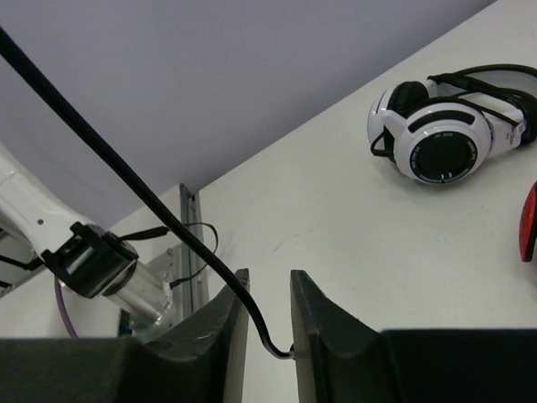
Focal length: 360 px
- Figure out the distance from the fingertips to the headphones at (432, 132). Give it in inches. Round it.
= 12
